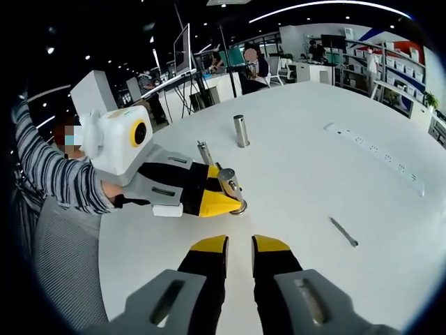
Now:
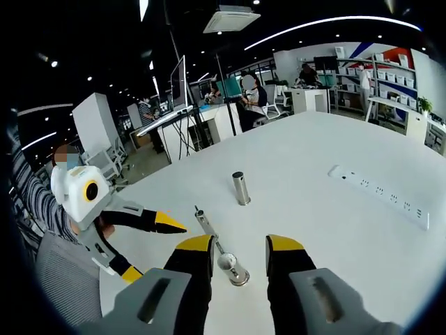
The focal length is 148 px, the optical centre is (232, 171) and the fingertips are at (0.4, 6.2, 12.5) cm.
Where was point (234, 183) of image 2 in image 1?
[235, 126]
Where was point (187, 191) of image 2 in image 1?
[191, 139]
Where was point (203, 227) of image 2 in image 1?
[203, 157]
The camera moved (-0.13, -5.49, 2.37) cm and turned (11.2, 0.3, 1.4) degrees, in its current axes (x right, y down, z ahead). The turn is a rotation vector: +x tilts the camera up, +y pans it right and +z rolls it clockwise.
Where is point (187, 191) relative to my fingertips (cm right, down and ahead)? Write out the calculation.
Match in image 1: (191, 139)
Lens distortion: small
With the camera's turn undone = (191, 139) rotated by (-11.2, -0.3, -1.4) degrees = (191, 169)
Shift in y = 169 - 191 = -22 px
Pixels from centre = 169 - 171 = -2 px
Depth = (focal length * move down - pixels from centre * move ahead) / shift = (148 * (-5.49) - (-2) * 2.37) / (-22) = (-812.52 - (-4.74)) / (-22) = -807.78 / (-22) = 36.7 cm
Right of the camera ≈ -11.5 cm
Down from the camera ≈ 5.3 cm
Offset = (right, down, depth) - fingertips = (-11.5, 5.3, 36.7) - (0.4, 6.2, 12.5) = (-11.9, -0.9, 24.2) cm
If I closed now, would that point be between the fingertips? no
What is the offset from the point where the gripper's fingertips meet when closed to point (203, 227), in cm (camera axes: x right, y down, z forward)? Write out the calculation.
Match in image 1: (203, 157)
Lens distortion: too large to triangulate
Depth ≈ 20.1 cm
Right of the camera ≈ -4.2 cm
Down from the camera ≈ 8.1 cm
Offset = (right, down, depth) - fingertips = (-4.2, 8.1, 20.1) - (0.4, 6.2, 12.5) = (-4.6, 1.9, 7.6) cm
If I closed now, would that point be between the fingertips? no
